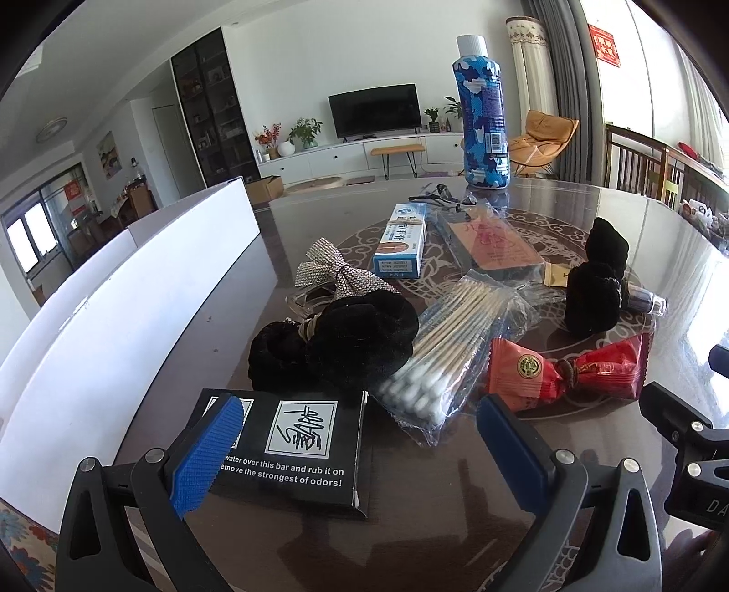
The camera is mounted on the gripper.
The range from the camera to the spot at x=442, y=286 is 231 mm.
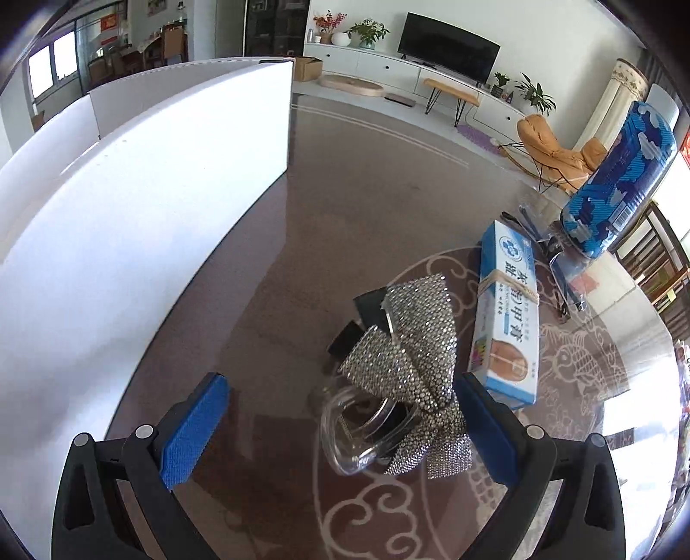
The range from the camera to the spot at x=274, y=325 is 132 mm.
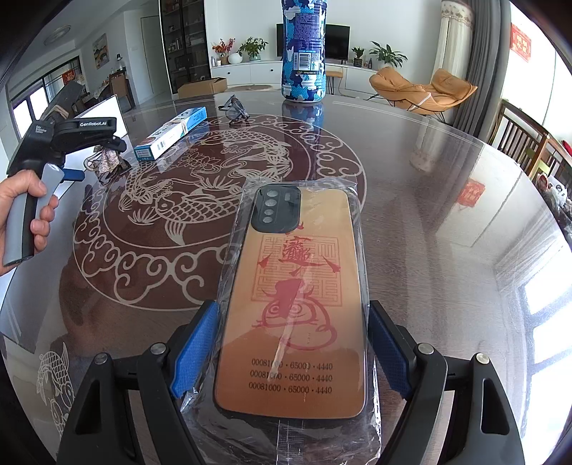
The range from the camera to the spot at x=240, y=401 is 73 mm.
